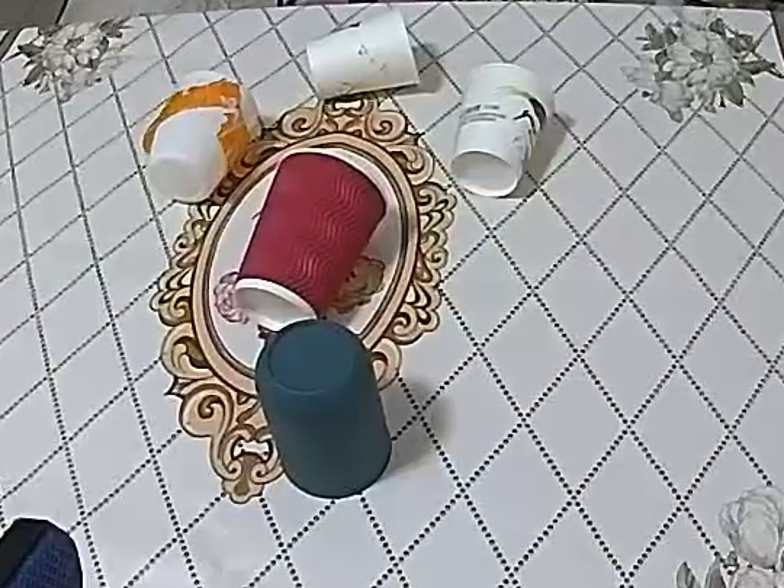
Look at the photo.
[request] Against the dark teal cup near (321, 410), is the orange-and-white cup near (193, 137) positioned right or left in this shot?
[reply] left
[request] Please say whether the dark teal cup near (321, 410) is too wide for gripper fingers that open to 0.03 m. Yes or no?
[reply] yes
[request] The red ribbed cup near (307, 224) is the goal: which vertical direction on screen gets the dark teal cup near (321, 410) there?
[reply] up
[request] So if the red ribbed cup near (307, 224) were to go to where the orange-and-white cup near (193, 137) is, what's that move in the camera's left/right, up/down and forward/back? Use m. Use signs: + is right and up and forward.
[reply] -0.103, +0.075, +0.077
